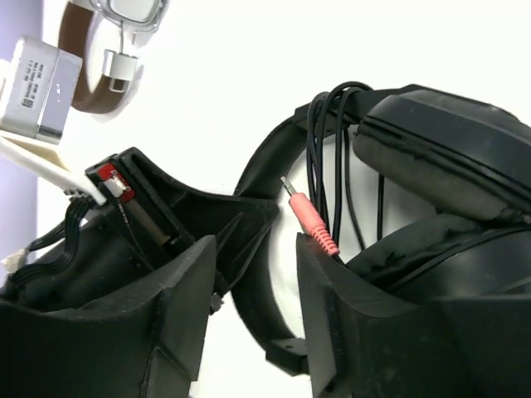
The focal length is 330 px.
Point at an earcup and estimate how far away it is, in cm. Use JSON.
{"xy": [384, 263], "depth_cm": 12.6}
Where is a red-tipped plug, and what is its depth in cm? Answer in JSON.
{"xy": [307, 215], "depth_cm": 14.9}
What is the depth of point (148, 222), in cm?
16.3
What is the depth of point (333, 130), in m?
0.208
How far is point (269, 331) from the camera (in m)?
0.197
